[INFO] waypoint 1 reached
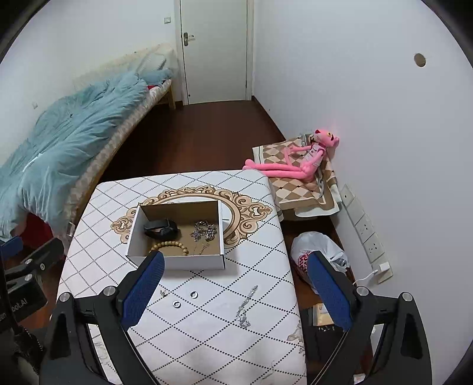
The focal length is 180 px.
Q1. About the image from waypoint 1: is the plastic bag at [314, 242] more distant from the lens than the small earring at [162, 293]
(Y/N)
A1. Y.

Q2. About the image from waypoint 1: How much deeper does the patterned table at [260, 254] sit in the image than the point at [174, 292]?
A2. Approx. 5.7 cm.

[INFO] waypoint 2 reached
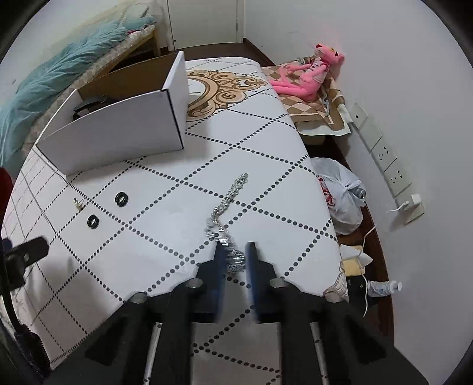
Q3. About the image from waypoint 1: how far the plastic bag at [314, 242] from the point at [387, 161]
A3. Approx. 44.9 cm.

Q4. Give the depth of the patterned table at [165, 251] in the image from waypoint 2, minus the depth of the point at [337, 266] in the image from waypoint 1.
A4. -47.7 cm.

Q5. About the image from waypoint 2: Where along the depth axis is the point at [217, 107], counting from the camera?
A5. Approx. 21.0 cm.

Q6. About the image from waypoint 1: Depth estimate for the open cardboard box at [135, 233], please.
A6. Approx. 31.9 cm.

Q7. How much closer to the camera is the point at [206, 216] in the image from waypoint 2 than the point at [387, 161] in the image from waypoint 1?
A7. 29.5 cm.

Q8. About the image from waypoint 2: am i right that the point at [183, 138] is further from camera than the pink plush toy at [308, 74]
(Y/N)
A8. N.

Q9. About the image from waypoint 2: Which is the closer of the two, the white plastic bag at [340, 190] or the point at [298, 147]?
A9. The point at [298, 147].

